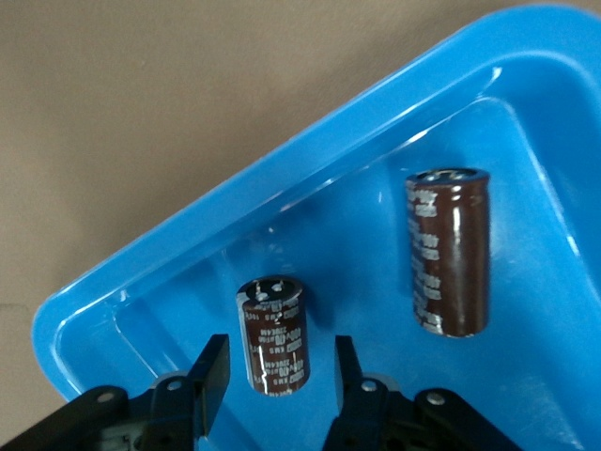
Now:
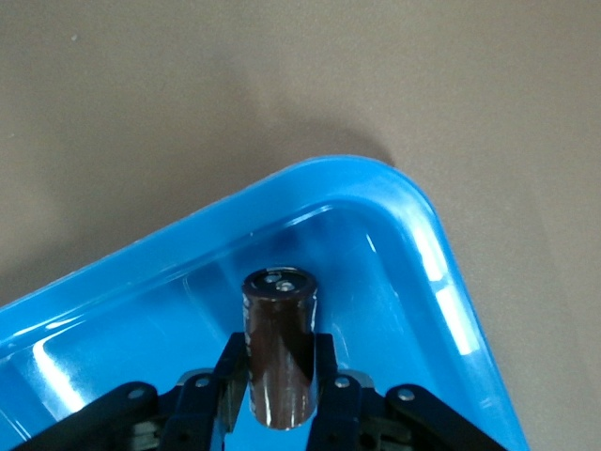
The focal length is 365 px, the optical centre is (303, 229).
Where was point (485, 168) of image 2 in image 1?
out of view
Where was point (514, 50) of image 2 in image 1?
out of view
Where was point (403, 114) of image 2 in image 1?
out of view
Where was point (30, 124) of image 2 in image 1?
[160, 49]
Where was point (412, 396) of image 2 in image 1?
on the gripper
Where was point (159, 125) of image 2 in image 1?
[290, 30]
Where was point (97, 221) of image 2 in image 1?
[227, 145]
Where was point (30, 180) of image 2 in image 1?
[160, 110]
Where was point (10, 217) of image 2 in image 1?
[142, 151]
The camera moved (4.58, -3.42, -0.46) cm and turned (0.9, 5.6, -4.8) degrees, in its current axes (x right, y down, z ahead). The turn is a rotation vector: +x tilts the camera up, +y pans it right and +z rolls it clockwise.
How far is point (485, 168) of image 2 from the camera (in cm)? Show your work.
In image 1: out of view, so can't triangulate
Depth by eye ~ 14.3 cm
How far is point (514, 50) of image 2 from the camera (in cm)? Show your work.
In image 1: out of view, so can't triangulate
Depth by eye ~ 13.0 cm
